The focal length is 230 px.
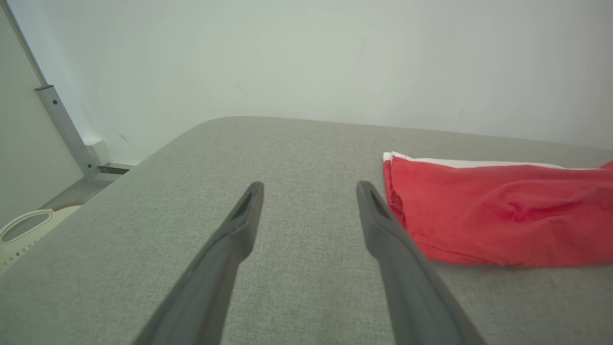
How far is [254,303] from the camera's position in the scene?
177 millimetres

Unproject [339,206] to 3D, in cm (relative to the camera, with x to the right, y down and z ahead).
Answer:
(3.6, 2.7, 24.9)

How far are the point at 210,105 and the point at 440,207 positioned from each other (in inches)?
26.30

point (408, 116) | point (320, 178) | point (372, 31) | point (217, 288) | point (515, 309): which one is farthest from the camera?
point (408, 116)

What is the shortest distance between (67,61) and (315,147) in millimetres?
899

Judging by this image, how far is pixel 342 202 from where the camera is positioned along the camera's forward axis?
0.836 ft

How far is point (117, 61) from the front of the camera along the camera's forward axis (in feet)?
2.13

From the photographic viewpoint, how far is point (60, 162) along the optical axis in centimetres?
71.0

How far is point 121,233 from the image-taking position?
22.9cm

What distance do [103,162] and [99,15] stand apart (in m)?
0.49

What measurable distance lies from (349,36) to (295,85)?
17.3 centimetres

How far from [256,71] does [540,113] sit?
0.73m

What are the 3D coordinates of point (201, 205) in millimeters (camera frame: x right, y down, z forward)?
(-118, 26, 257)

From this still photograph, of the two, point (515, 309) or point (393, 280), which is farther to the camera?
point (515, 309)

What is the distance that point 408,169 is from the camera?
28.1 centimetres

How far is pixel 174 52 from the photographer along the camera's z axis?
614 millimetres

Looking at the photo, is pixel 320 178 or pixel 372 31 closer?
pixel 320 178

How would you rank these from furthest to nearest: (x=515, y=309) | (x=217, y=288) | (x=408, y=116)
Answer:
1. (x=408, y=116)
2. (x=515, y=309)
3. (x=217, y=288)

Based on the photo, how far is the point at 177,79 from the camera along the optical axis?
65.4cm

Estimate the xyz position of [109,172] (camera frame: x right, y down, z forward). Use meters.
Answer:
(-0.742, -0.037, 0.840)

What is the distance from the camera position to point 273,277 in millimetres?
192

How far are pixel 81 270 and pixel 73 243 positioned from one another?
47 millimetres

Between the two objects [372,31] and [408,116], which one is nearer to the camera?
[372,31]
